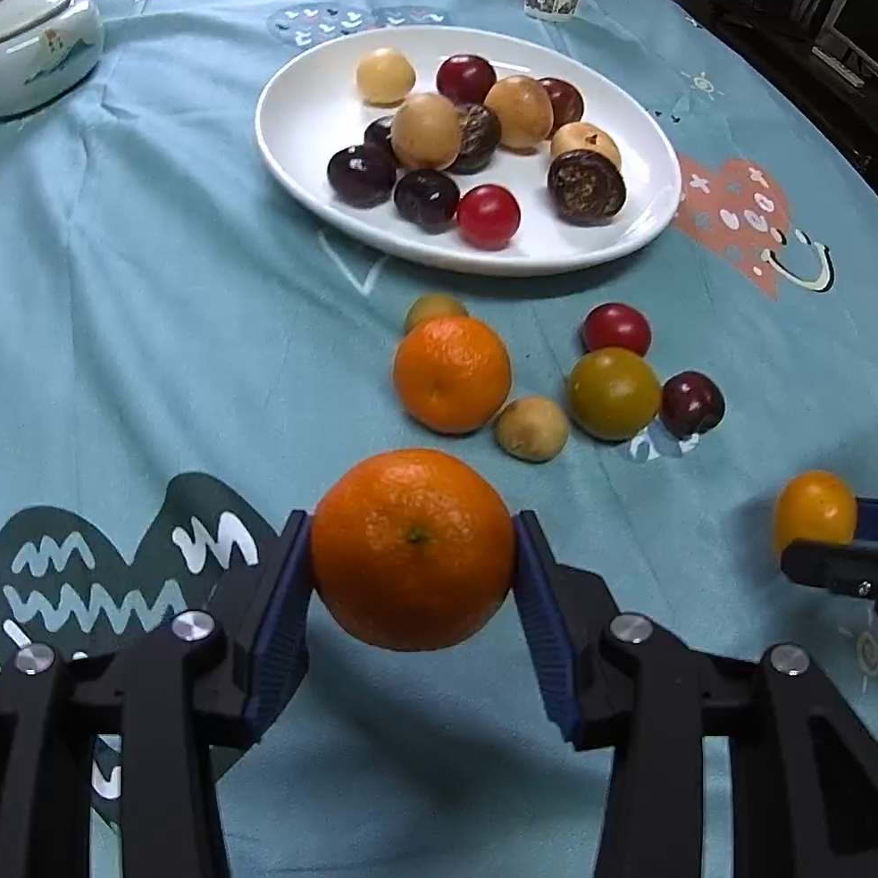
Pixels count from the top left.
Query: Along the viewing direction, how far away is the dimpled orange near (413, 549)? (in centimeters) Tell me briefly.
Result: Around 9.9 cm.
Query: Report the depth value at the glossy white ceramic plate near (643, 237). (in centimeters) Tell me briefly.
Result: It's roughly 24.6 cm from the lens.
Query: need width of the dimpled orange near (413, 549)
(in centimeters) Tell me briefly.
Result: Best guess: 4.1 cm.
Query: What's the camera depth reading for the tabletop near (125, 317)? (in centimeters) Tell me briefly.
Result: Estimated at 23.5 cm.
